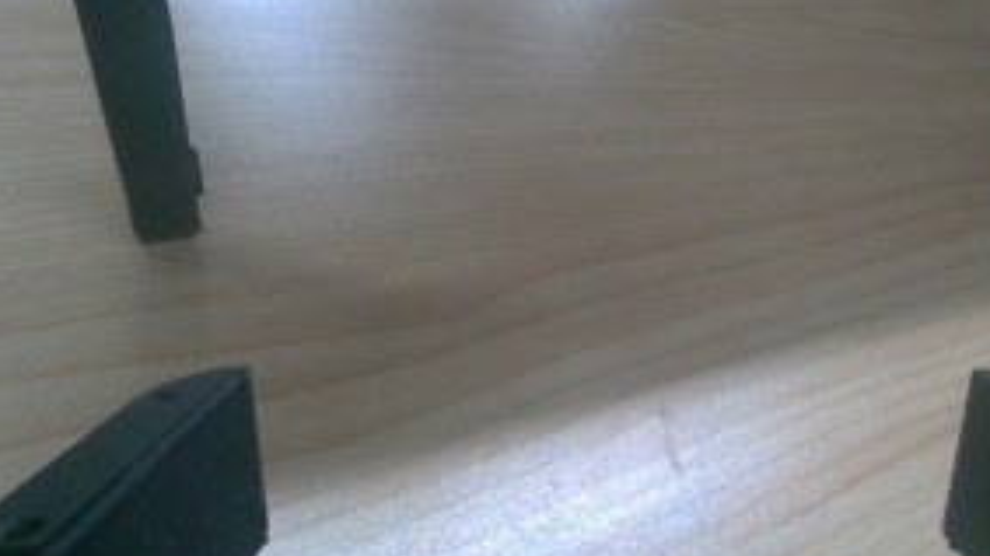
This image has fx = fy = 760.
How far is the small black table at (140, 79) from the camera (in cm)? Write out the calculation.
Actual span: about 1.2 cm
Opposite edges: (99, 90), (177, 70)
Span in the image = sqrt((177 - 99)^2 + (90 - 70)^2) = 81 px
Distance = focal length * actual span / span in the image = 760 * 1.2 / 81 = 11.3 cm
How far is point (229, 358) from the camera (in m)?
0.140
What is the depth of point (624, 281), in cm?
17.7
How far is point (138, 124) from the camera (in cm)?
12.4
